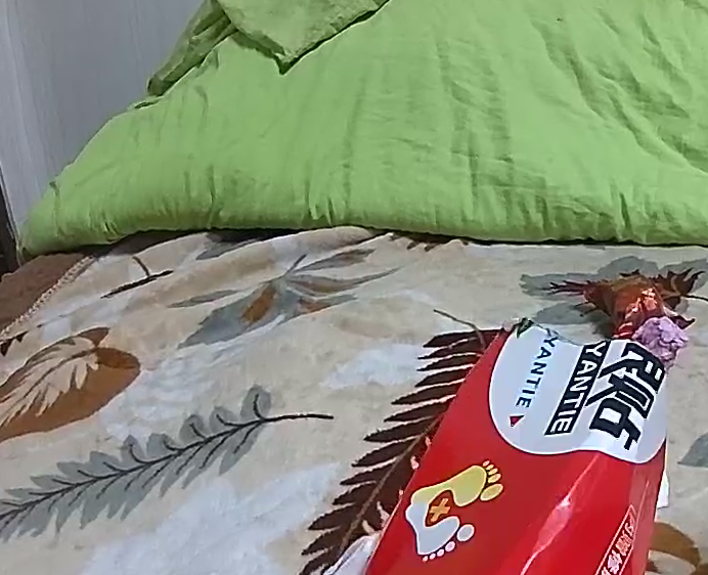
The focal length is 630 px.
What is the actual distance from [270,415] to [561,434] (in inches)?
8.93

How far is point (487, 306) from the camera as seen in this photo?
16.32 inches

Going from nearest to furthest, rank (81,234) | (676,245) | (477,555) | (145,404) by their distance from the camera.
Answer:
(477,555) → (145,404) → (676,245) → (81,234)

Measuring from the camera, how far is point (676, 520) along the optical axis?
21.3 centimetres

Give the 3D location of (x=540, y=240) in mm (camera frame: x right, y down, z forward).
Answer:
(157, -43, 525)

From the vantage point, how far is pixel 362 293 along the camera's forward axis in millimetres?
444

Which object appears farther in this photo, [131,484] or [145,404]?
[145,404]

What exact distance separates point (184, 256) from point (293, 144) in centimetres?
14.0

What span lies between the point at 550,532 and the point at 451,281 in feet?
1.20

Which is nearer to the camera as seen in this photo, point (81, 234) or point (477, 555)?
point (477, 555)

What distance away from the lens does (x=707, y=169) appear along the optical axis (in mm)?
521

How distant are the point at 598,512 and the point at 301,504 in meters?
0.18

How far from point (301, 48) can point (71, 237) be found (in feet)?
1.00

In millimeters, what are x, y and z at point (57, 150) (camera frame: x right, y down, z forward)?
(-560, -277, 1075)

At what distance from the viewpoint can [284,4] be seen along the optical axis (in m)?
0.65

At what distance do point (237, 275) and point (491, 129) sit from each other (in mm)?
250

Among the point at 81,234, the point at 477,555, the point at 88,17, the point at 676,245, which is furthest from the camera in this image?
the point at 88,17

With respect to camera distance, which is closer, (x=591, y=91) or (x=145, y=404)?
(x=145, y=404)

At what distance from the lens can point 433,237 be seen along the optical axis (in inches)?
21.36

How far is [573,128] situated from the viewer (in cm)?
54.4

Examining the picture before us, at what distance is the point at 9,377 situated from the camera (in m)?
0.42

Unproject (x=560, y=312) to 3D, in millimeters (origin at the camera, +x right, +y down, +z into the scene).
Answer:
(133, 14, 395)

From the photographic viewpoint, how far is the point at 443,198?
21.06 inches
